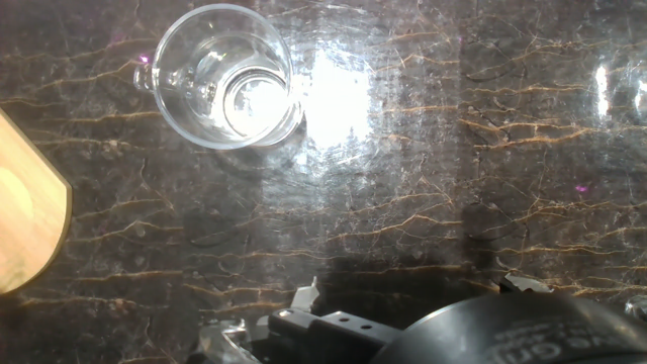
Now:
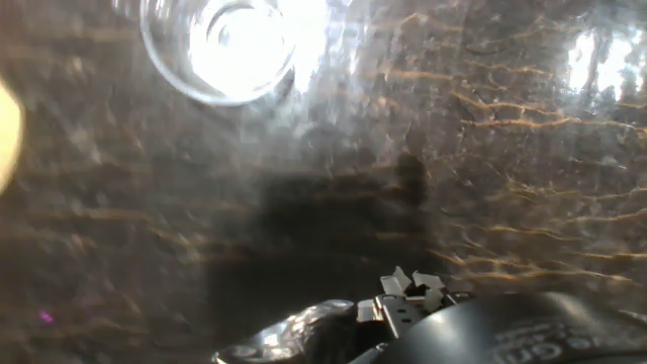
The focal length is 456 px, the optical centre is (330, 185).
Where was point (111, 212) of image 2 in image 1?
[150, 273]
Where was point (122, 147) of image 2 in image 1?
[157, 210]
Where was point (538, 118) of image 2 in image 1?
[553, 133]
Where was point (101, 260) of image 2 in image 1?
[144, 320]
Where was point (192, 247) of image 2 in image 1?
[225, 297]
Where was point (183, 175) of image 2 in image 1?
[213, 230]
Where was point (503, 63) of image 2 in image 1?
[507, 85]
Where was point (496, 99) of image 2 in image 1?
[507, 121]
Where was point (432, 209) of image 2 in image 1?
[459, 237]
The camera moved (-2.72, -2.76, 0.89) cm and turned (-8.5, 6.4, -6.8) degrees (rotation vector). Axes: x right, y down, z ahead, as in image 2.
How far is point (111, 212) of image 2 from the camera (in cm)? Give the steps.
Same point in image 1: (150, 273)
Lens distortion: small
With the camera's turn undone = (150, 273) rotated by (8.5, -6.4, 6.8) degrees = (86, 181)
Shift in y = 181 - 212 = -31 px
Pixels from centre = 181 - 185 = -4 px
Depth = (focal length * move down - pixels from centre * move ahead) / shift = (456 * (-2.76) - (-4) * 0.89) / (-31) = (-1258.56 - (-3.56)) / (-31) = -1255 / (-31) = 40.5 cm
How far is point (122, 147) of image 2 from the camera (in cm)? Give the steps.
Same point in image 1: (157, 210)
Lens distortion: small
With the camera's turn undone = (157, 210) rotated by (8.5, -6.4, 6.8) degrees = (97, 117)
Shift in y = 117 - 147 = -30 px
Pixels from centre = 117 - 185 = -68 px
Depth = (focal length * move down - pixels from centre * move ahead) / shift = (456 * (-2.76) - (-68) * 0.89) / (-30) = (-1258.56 - (-60.52)) / (-30) = -1198.04 / (-30) = 39.9 cm
